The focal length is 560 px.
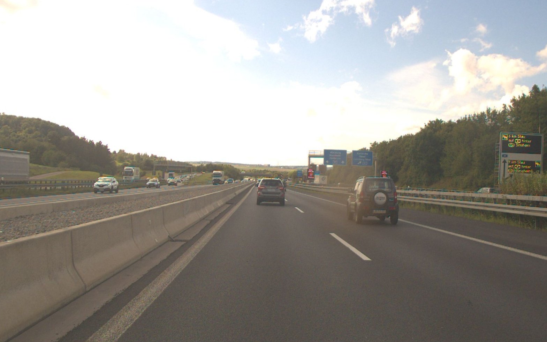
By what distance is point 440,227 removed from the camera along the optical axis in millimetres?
19964

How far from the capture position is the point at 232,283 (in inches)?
336

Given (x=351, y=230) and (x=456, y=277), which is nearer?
(x=456, y=277)

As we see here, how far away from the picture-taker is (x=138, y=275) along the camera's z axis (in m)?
9.39

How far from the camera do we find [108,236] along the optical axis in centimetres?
945

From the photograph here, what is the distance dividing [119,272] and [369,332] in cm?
502

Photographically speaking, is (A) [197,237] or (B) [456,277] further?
(A) [197,237]

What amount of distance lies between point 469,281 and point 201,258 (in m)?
5.19

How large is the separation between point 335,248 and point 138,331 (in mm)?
7820

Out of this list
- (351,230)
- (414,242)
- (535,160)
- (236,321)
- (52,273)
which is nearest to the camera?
(236,321)

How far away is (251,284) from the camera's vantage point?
841 cm

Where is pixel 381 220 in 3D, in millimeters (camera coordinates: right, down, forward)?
(3871, 1686, 20053)

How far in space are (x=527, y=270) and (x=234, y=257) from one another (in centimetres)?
553

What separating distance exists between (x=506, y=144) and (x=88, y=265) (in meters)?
60.4

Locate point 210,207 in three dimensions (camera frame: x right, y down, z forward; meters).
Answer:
(-3.01, 1.64, 26.87)

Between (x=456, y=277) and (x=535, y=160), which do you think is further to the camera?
(x=535, y=160)

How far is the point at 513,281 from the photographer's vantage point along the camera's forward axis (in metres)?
8.93

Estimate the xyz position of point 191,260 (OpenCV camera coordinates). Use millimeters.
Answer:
(-1603, 1660, 11009)

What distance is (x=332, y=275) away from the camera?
9337 millimetres

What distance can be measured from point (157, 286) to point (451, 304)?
415 cm

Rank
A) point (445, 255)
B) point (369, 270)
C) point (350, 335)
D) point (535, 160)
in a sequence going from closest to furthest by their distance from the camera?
point (350, 335), point (369, 270), point (445, 255), point (535, 160)

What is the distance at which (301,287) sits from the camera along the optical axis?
837 cm

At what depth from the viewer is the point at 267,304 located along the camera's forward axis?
23.1 ft
